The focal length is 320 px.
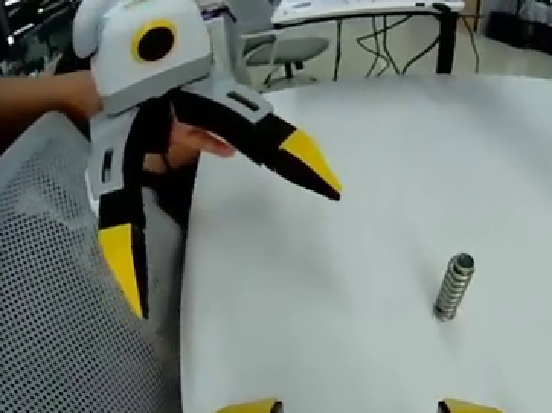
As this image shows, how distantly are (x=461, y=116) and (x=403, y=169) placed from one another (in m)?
0.17

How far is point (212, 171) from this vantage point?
374 mm

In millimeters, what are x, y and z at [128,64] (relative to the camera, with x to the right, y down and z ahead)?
(-91, -86, 166)

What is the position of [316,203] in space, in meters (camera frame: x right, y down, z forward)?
(0.037, -0.003, 0.294)

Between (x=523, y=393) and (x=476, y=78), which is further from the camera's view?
(x=476, y=78)

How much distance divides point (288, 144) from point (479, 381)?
0.613 ft

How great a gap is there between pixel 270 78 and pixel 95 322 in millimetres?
2504

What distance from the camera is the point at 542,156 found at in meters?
0.30

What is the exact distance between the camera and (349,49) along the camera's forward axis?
2639mm

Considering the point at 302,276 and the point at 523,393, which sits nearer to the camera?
the point at 523,393

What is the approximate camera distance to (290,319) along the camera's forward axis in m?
0.21

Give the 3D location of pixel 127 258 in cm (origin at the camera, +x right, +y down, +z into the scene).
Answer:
(-7.5, 2.2, 14.8)

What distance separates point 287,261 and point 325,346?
7.9 centimetres

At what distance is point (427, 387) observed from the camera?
0.15 metres

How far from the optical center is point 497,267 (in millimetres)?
202

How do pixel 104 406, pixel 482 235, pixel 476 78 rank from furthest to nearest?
pixel 476 78 > pixel 482 235 > pixel 104 406

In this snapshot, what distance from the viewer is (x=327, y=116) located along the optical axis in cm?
42.3

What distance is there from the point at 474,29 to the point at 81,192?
5.39 metres

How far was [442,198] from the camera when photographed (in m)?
0.27

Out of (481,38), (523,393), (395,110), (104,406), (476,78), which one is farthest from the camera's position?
(481,38)

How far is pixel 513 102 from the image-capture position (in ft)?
1.34

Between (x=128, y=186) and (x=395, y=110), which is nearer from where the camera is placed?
(x=128, y=186)

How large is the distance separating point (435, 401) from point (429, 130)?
0.32m
